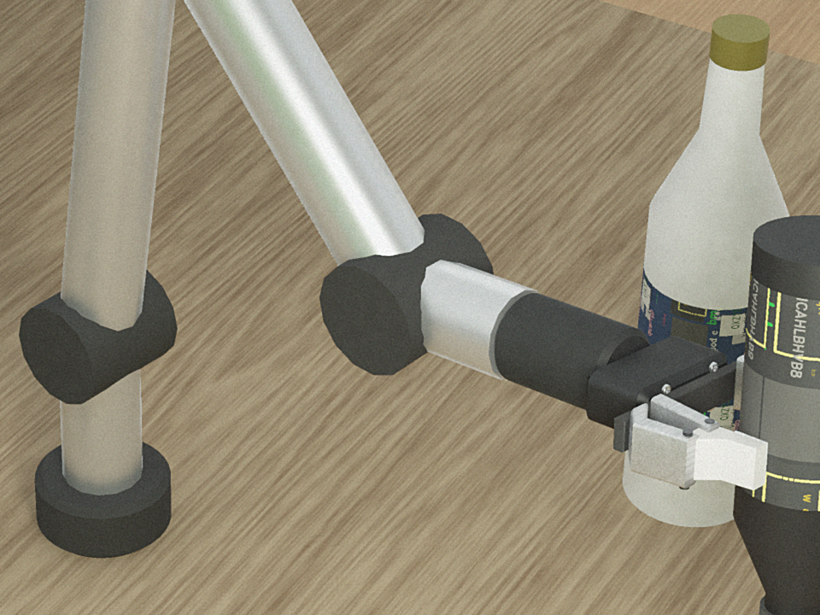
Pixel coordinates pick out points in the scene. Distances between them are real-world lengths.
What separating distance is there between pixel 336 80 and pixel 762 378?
27.7 cm

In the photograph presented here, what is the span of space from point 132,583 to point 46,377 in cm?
12.6

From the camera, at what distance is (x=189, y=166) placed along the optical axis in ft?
6.33

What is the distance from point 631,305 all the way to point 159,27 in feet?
1.66

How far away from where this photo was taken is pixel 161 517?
1600 millimetres

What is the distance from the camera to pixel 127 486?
62.58 inches

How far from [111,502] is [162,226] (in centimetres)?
32.9

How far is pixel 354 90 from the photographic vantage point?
2.02 meters

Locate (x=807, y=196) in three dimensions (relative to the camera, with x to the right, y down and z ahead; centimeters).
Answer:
(26.4, -7.4, 192.6)

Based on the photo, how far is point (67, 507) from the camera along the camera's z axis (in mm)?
1578

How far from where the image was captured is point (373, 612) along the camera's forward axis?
5.139 feet

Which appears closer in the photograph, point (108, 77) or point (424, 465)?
point (108, 77)

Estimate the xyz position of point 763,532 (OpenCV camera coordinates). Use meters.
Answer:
(0.149, 0.095, 1.225)

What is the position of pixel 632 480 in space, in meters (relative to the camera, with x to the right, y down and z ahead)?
(0.126, 0.098, 1.645)

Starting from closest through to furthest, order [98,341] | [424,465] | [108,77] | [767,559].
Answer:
1. [767,559]
2. [108,77]
3. [98,341]
4. [424,465]

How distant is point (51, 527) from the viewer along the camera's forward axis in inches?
62.67

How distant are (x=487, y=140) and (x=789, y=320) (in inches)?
31.55

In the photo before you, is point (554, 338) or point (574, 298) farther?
point (574, 298)

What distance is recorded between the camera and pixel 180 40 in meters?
2.07

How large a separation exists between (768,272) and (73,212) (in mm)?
436

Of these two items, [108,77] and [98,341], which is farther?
[98,341]

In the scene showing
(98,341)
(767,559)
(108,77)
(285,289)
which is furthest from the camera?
(285,289)

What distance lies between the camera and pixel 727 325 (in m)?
1.56
